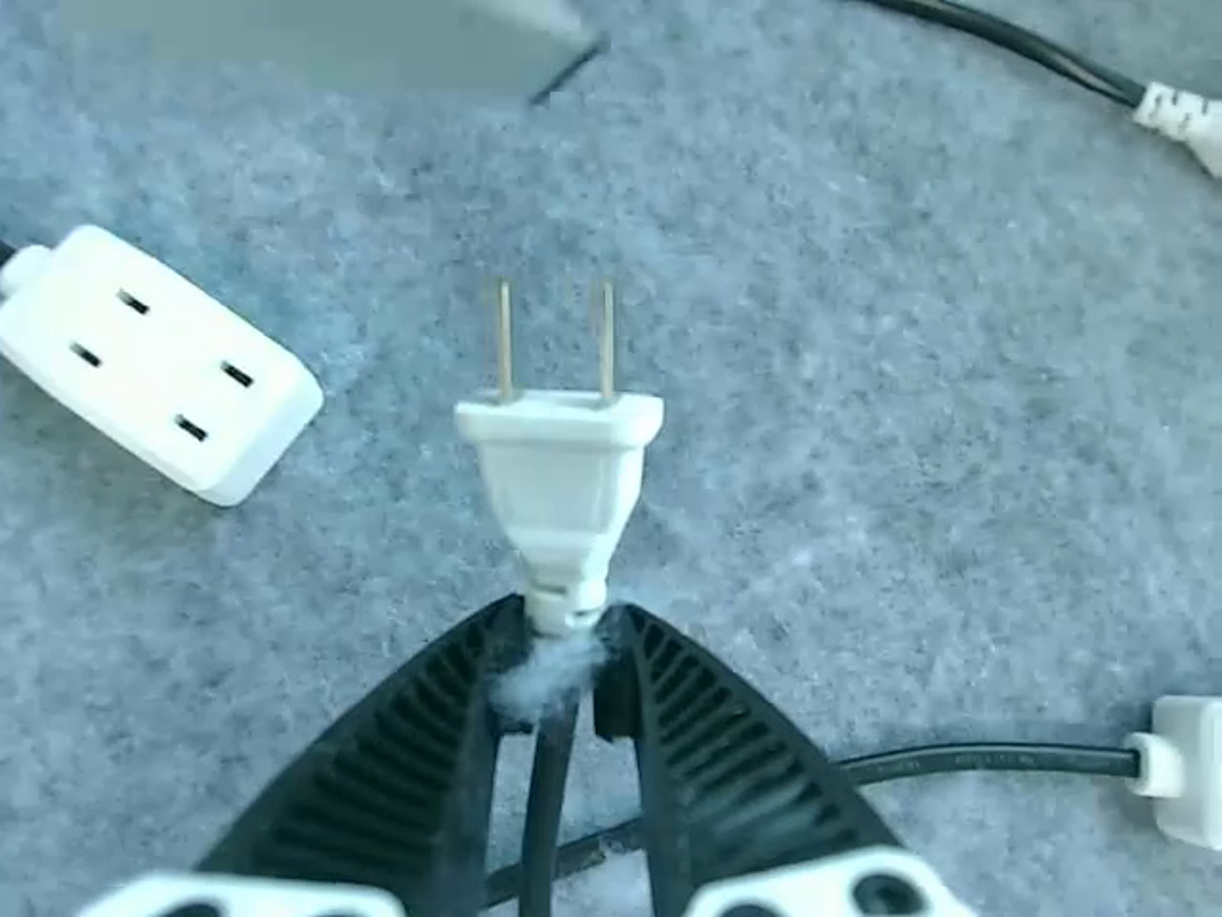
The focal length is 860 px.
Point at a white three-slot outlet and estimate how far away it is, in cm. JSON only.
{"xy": [163, 363], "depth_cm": 14.9}
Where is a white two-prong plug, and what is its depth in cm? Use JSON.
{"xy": [558, 459], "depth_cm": 10.4}
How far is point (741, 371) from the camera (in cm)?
18.0
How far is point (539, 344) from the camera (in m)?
0.175
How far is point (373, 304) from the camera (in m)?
0.173
